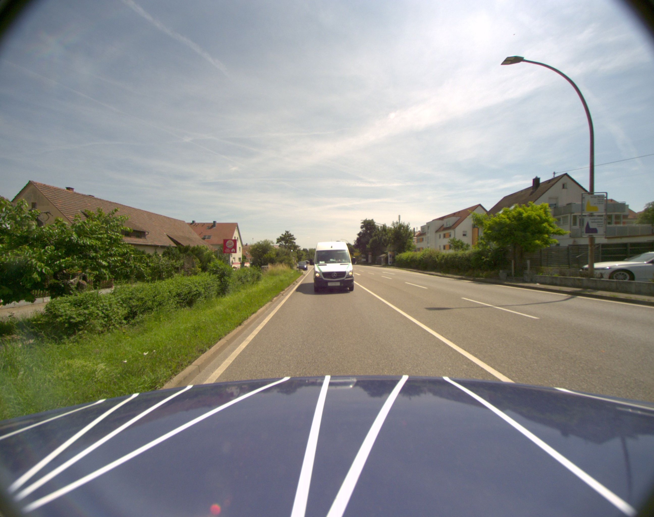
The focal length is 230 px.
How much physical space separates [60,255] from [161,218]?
137 ft

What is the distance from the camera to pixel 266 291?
34.8 ft

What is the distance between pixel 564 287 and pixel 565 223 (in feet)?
85.5

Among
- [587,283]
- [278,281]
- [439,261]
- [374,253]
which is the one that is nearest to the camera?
[587,283]

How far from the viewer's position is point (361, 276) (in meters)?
21.0

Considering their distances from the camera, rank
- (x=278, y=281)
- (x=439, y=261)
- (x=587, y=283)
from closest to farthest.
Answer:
1. (x=587, y=283)
2. (x=278, y=281)
3. (x=439, y=261)

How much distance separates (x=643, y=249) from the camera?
14501 mm

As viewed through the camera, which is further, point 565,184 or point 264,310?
point 565,184

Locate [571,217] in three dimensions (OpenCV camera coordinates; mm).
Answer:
(28543, -5035, 26942)

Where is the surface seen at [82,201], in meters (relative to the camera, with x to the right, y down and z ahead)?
(-28.80, -6.93, 26.89)

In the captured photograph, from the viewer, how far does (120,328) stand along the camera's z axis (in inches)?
234

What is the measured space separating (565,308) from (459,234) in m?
49.4

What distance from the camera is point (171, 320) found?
6638mm

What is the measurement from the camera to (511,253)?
1453 centimetres

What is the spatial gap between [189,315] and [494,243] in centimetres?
1846

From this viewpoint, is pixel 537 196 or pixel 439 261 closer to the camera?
pixel 439 261

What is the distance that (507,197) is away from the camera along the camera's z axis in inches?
1517

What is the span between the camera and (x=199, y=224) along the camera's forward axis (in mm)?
60407

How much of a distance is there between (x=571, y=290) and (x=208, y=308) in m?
14.7

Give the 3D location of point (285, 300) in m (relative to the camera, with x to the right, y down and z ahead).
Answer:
(-1.81, 1.67, 9.66)

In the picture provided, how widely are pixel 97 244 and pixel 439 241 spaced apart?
62.3 m

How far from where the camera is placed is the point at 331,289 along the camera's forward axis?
495 inches

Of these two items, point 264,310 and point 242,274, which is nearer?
point 264,310
